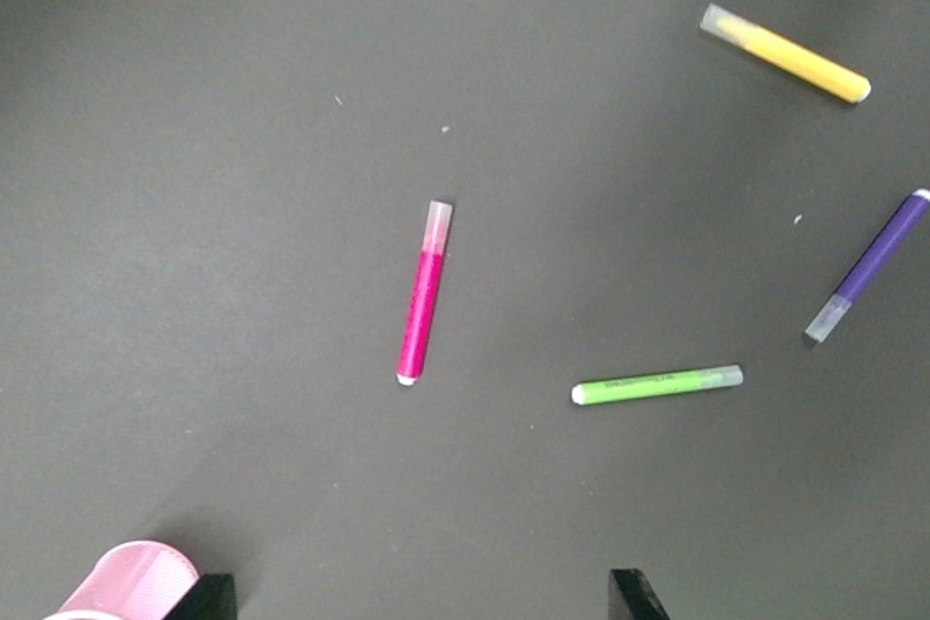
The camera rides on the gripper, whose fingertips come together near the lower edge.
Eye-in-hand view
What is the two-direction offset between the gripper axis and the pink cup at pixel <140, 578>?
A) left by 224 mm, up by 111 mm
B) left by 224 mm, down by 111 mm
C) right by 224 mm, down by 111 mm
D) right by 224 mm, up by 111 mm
B) left by 224 mm, down by 111 mm
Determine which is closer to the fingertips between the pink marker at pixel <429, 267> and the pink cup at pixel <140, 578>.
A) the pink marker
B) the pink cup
A) the pink marker
